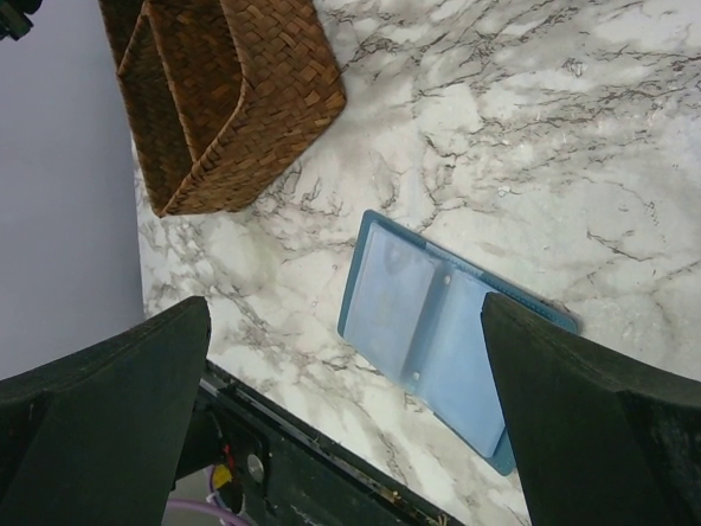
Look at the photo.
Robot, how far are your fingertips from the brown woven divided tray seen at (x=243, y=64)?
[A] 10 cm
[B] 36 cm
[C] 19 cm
[C]
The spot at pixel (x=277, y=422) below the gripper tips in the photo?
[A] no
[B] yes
[B]
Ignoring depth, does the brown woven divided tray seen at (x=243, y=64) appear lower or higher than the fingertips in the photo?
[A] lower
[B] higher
[B]
